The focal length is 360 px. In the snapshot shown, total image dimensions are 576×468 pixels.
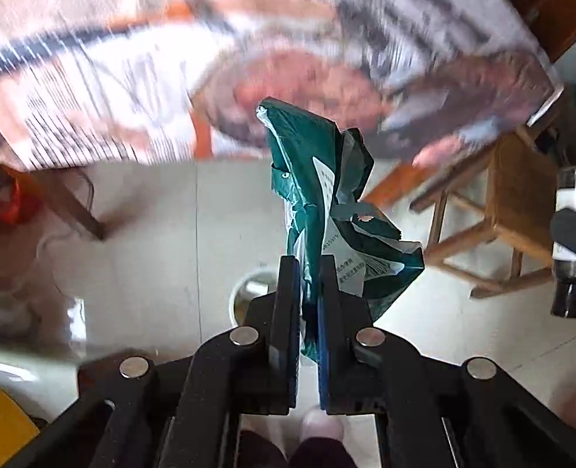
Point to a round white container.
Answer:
[248, 294]

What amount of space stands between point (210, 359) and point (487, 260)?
121.4 centimetres

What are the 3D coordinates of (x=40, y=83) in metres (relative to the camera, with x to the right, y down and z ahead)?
(-0.218, -0.118, 0.235)

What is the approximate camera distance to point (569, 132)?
1207mm

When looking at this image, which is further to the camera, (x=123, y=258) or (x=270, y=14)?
(x=123, y=258)

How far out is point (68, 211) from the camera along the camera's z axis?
61.3cm

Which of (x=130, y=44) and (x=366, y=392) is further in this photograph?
(x=130, y=44)

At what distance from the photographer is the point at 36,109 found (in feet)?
0.87

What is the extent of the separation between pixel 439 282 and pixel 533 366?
55.1 cm

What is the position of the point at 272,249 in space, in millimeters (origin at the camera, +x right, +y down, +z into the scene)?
(-39, 40, 932)

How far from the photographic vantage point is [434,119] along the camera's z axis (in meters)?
0.36

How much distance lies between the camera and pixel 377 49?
256 millimetres

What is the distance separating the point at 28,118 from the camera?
0.28 meters

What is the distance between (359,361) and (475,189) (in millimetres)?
1211

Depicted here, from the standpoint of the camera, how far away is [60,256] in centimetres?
79.1

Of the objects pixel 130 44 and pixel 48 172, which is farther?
pixel 48 172

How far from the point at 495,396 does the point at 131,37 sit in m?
0.28

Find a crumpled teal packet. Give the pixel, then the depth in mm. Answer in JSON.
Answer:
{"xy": [321, 175], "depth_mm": 134}

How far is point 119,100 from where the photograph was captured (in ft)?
0.91
